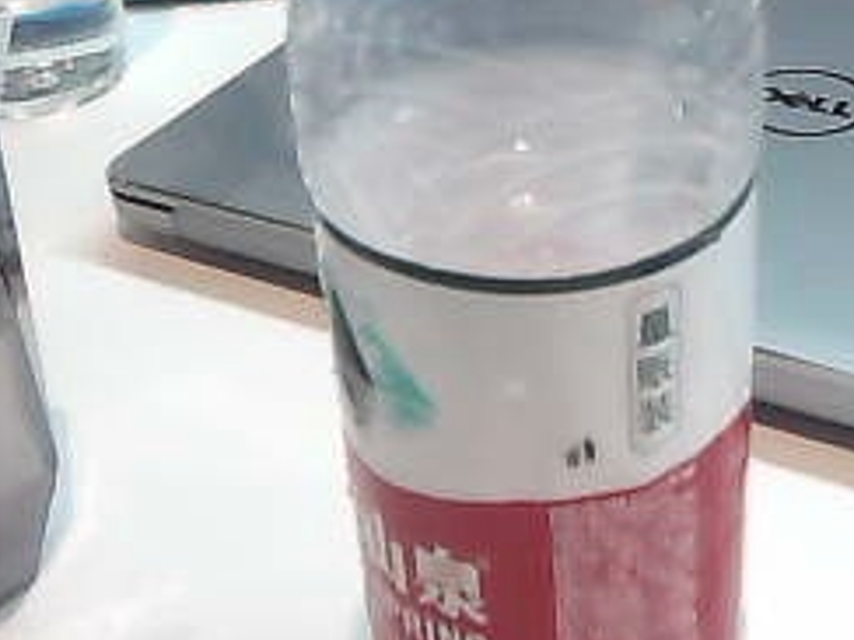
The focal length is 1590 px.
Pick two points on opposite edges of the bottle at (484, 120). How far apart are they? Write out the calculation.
Real size ≈ 6.0 cm
Endpoints: (295, 120), (757, 120)
Size in pixels = 757 − 295 = 462 px
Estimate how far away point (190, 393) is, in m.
0.378
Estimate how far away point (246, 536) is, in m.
0.337
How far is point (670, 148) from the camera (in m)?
0.197
